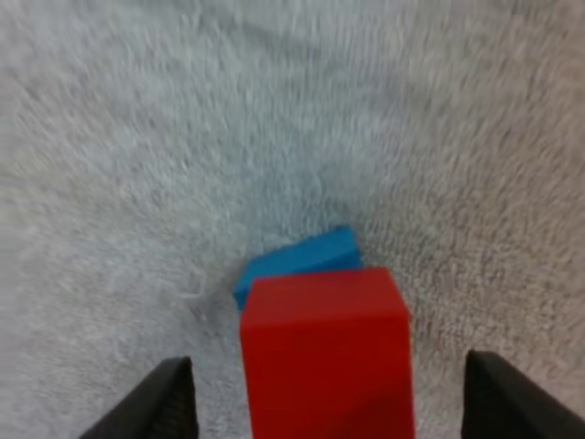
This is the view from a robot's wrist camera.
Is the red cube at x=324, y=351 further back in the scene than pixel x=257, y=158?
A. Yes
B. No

B

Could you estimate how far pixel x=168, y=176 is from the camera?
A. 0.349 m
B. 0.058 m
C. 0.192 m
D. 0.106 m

C

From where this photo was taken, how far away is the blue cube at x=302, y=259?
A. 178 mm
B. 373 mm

A

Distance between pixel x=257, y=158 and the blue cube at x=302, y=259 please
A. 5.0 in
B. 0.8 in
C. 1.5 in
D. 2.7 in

C

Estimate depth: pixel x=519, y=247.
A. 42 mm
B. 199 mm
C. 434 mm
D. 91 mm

B

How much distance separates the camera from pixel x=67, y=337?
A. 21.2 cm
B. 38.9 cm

A

